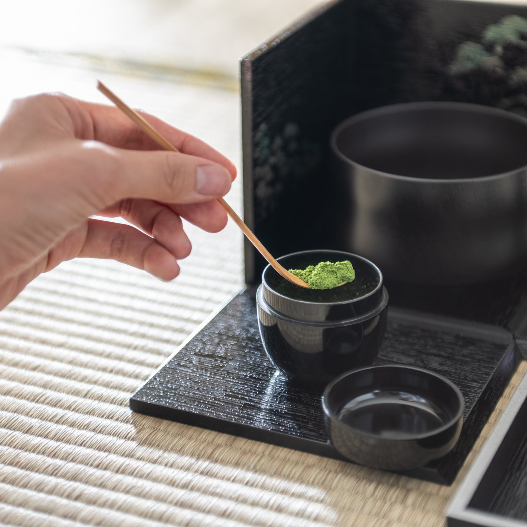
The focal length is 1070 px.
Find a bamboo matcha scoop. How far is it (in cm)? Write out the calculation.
Pixel: (221, 200)
Edge pixels: (98, 80), (301, 286)
Apparent size = √((301 − 98)² + (286 − 80)²) = 289 px
Physical size ≈ 14.8 cm
Distance = focal length × physical size / apparent size = 1070 × 14.8 / 289 = 54.8 cm
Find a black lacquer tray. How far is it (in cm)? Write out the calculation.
Pixel: (293, 409)
Edge pixels: (130, 399), (512, 372)
Apparent size = √((512 − 130)² + (399 − 372)²) = 383 px
Physical size ≈ 21.3 cm
Distance = focal length × physical size / apparent size = 1070 × 21.3 / 383 = 59.5 cm
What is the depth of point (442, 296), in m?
0.672
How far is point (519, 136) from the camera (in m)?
0.715
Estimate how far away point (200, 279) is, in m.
0.739
